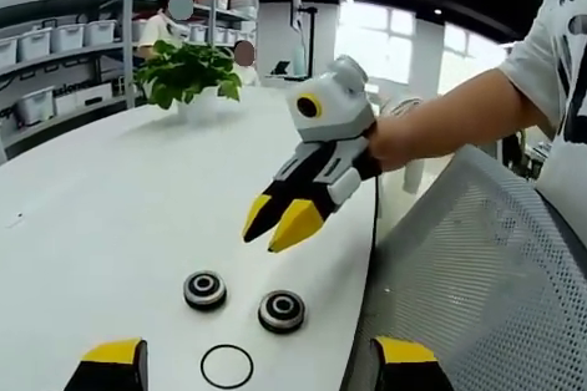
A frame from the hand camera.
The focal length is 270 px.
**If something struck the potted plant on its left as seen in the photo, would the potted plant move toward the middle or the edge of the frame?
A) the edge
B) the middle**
B) the middle

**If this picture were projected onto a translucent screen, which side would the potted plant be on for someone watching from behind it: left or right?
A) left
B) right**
B) right

